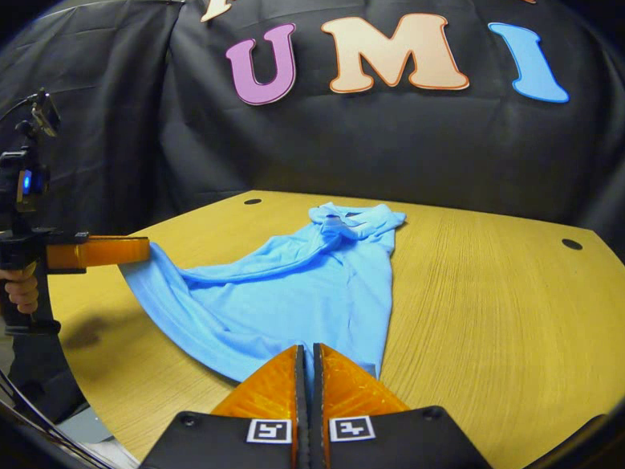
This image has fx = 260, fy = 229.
How far is the point at column 510, row 271 to the worktop at column 500, row 303?
9.1 cm
The worktop at column 500, row 303 — depth?
23.4 cm
Give the depth of the point at column 510, row 271 relative to the camera.
28.8 cm
Where along the depth axis is the point at column 357, row 194, counting from the camera?
71.0 cm
depth of the point at column 249, row 170
83.5 cm
Which has the larger depth value, the point at column 137, row 223 or the point at column 103, row 172?
the point at column 137, row 223
